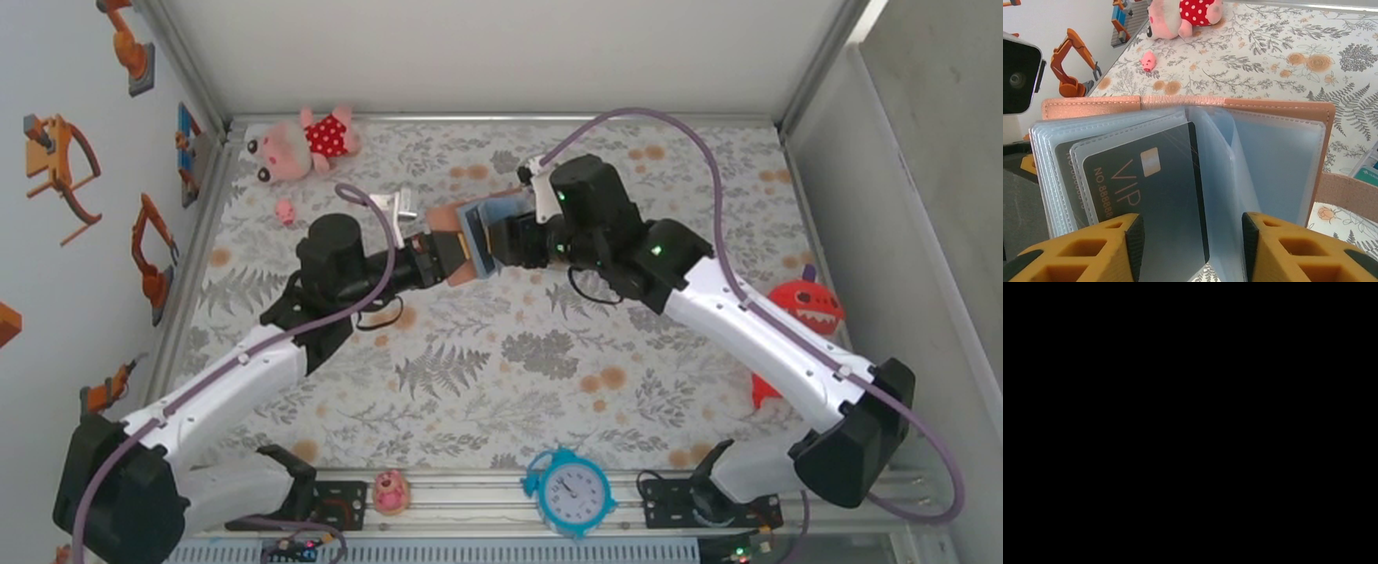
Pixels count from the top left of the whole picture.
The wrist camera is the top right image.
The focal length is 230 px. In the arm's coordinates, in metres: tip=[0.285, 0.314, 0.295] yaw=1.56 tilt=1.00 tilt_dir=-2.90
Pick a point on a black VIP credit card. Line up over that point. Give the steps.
Black VIP credit card: pixel (1150, 194)
Spot straight below the gripper: (1212, 233)
Offset right in the image ≈ -0.017 m
Offset up in the image ≈ 0.013 m
Image right, in the arm's axes = (cos(yaw), sin(yaw)) = (cos(1.56), sin(1.56)) = (0.011, 1.000)
Image up, in the arm's axes = (-sin(yaw), cos(yaw)) = (-1.000, 0.011)
Move = offset right × image right + offset up × image up = -0.017 × (0.011, 1.000) + 0.013 × (-1.000, 0.011) = (-0.013, -0.017) m
New position = tip + move = (0.285, 0.314) + (-0.013, -0.017) = (0.272, 0.297) m
Distance to move = √((-0.013)² + (-0.017)²) = 0.021 m
Lined up before moving (within 0.02 m)? 0.021 ≥ 0.02, so no
